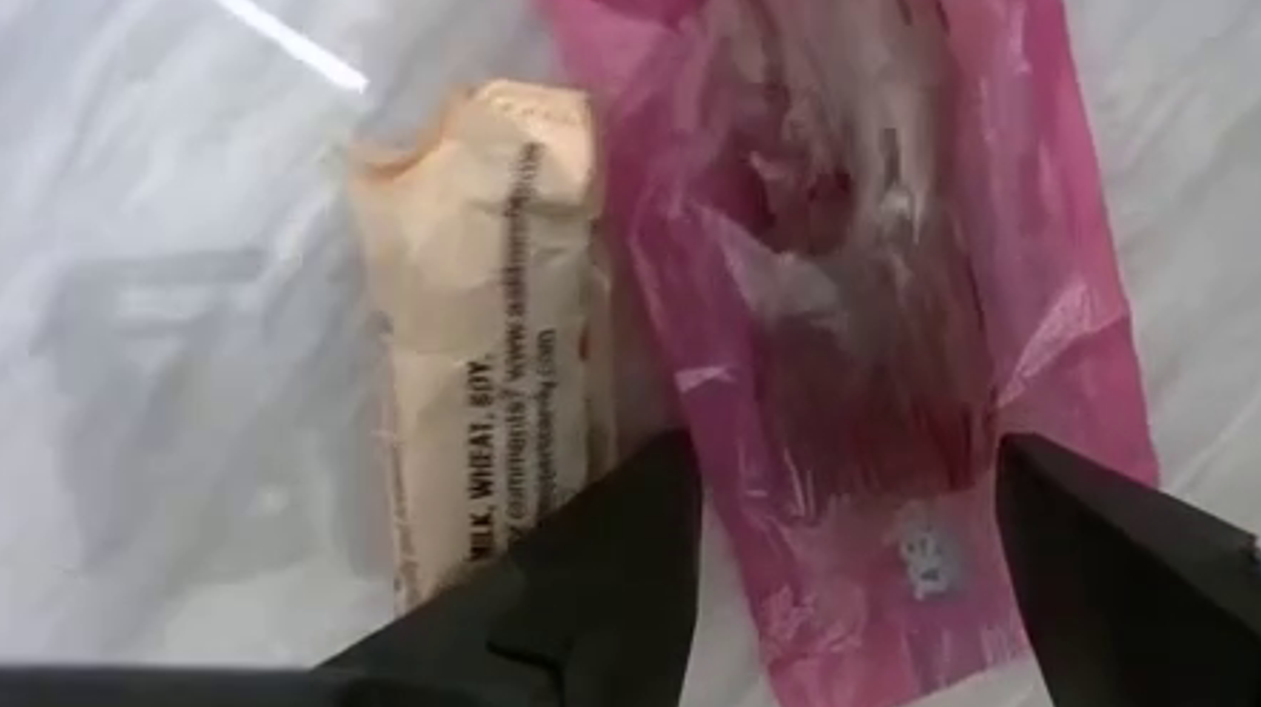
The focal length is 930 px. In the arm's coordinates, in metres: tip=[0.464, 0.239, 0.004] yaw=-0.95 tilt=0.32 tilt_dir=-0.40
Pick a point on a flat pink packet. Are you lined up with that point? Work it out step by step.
Flat pink packet: pixel (843, 238)
Where the gripper would land: (851, 493)
Gap right in the picture ≈ -0.005 m
Gap up in the picture ≈ 0.032 m
Picture right, in the arm's axes = (cos(yaw), sin(yaw)) = (cos(-0.95), sin(-0.95)) = (0.582, -0.813)
Picture up, in the arm's axes = (-sin(yaw), cos(yaw)) = (0.813, 0.582)
Move = gap right · picture right + gap up · picture up = -0.005 · (0.582, -0.813) + 0.032 · (0.813, 0.582) = (0.023, 0.023) m
Goal = tip + move = (0.464, 0.239) + (0.023, 0.023) = (0.487, 0.262) m
Distance to move = √(0.023² + 0.023²) = 0.033 m
Lined up (within 0.02 m)? 0.033 ≥ 0.02, so no
